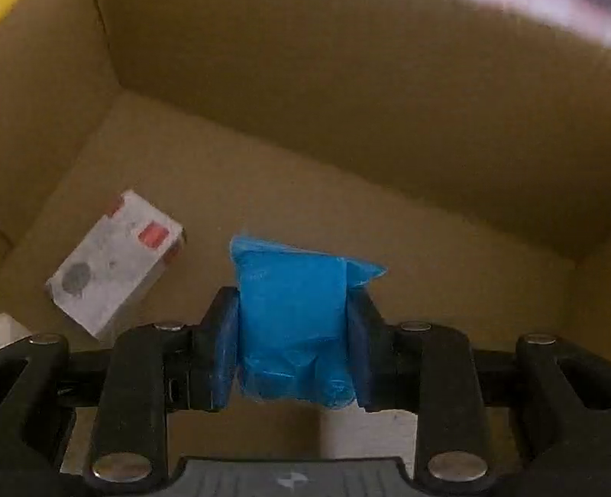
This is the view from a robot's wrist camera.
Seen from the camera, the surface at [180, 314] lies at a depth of 228 millimeters.
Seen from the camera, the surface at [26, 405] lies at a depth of 69 millimeters.
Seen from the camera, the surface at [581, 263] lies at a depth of 226 millimeters.
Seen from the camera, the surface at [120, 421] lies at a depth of 69 millimeters.
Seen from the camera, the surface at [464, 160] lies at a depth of 208 millimeters.
